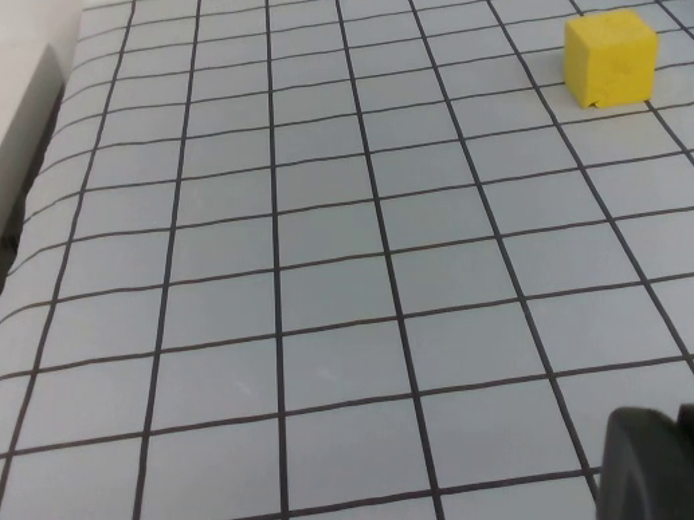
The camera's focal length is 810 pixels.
I'd like the distance from the camera to the yellow cube. Reply in plain English. Don't guess: give None if it isn't shown.
Answer:
From the viewpoint of this photo, the yellow cube is 40.0 cm away.
Am I right that the point at (2, 355) is closer to the camera than the point at (312, 508), or not?
Answer:
No
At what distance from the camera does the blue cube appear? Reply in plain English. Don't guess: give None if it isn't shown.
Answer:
None
